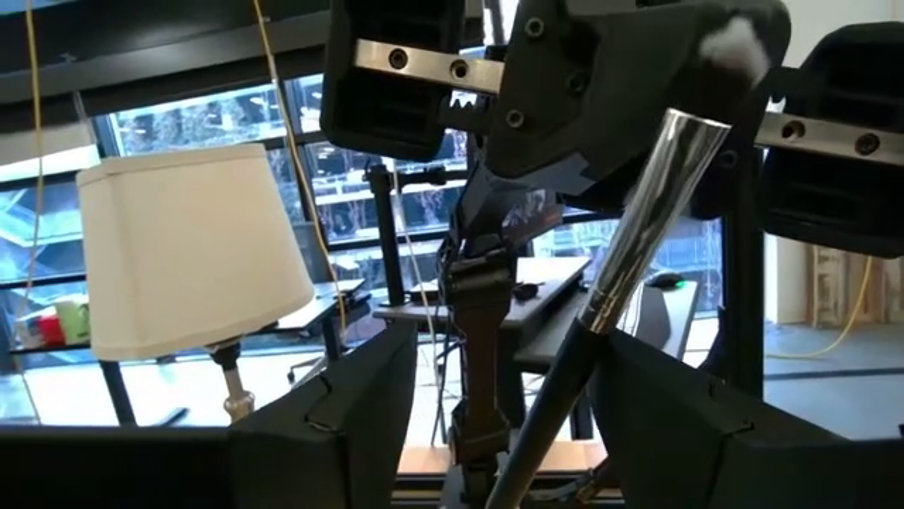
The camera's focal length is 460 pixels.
(1) Check the wrist cam and decide if the hand goes up or down to aim at the brush handle near column 637, row 242.
Solution: up
(2) how far is the brush handle near column 637, row 242 off the gripper centerline, left or right, in cm?
Solution: right 2.0 cm
